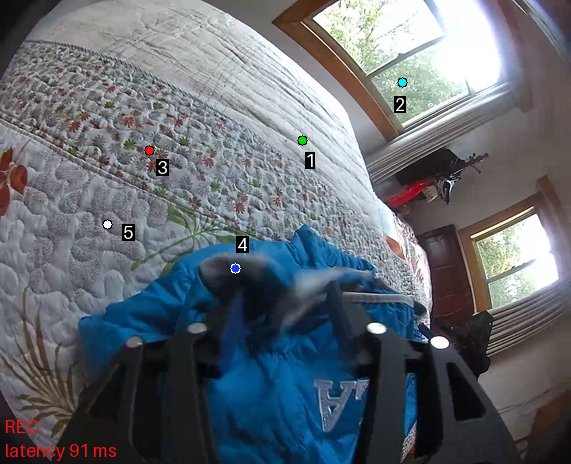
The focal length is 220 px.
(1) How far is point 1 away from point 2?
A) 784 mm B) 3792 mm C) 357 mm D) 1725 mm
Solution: D) 1725 mm
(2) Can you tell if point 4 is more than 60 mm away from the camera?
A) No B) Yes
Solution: B) Yes
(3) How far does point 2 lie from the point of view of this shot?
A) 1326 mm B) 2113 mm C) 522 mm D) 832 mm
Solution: A) 1326 mm
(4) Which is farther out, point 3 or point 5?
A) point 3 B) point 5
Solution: A) point 3
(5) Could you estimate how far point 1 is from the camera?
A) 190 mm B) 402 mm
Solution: B) 402 mm
